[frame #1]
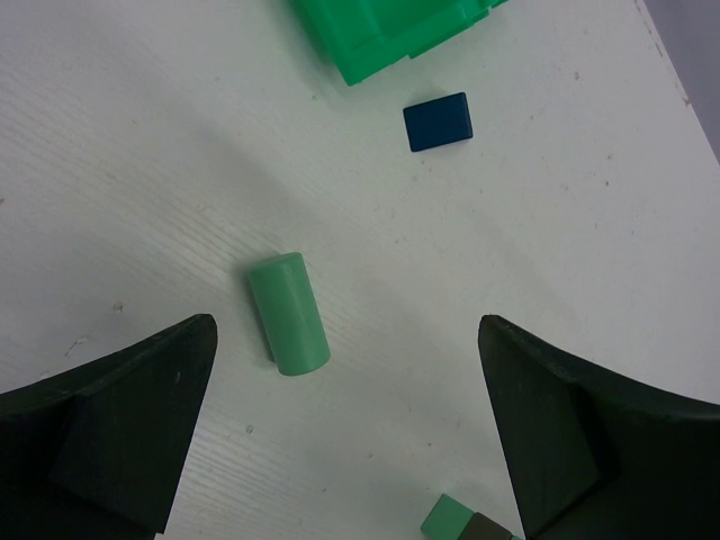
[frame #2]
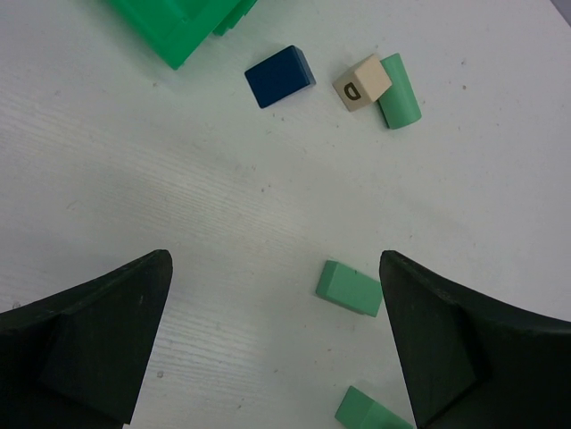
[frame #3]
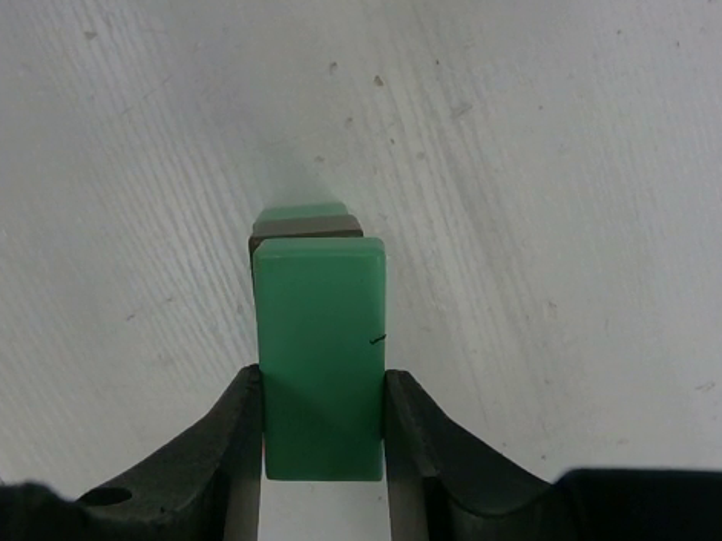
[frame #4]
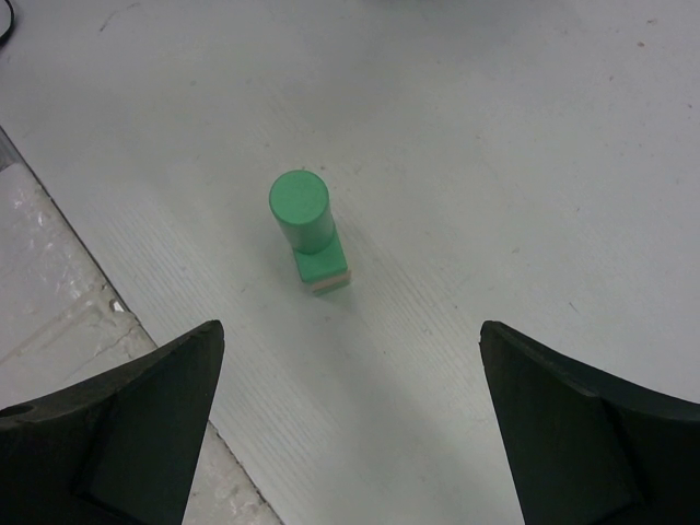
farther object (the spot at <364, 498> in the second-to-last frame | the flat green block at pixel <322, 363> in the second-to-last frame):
the spot at <364, 498> in the second-to-last frame
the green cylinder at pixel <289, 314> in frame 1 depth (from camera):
21.5 centimetres
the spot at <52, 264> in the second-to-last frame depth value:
20.3 centimetres
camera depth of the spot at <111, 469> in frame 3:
22.1 centimetres
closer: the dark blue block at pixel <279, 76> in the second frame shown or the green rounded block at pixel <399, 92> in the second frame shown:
the dark blue block
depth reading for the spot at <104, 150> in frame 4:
34.9 centimetres
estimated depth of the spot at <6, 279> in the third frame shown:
20.2 centimetres
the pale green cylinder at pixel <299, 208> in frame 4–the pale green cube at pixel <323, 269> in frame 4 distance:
6.3 centimetres
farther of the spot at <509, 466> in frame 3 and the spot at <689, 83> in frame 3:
the spot at <689, 83> in frame 3
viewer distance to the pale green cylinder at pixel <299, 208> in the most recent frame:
20.6 centimetres
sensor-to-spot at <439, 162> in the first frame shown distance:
30.5 centimetres
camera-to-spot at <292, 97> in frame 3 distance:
19.9 centimetres
